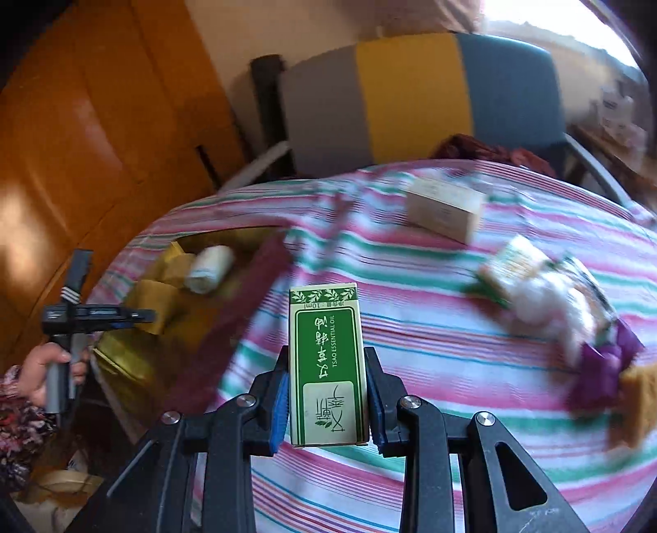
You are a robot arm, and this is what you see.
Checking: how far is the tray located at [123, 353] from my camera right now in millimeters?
307 mm
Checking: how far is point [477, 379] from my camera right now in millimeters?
169 mm
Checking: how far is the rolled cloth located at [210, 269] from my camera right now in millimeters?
321 mm
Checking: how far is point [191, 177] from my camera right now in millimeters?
1063 mm
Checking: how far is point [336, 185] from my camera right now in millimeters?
441 mm
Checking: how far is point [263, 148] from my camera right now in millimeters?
1324 mm
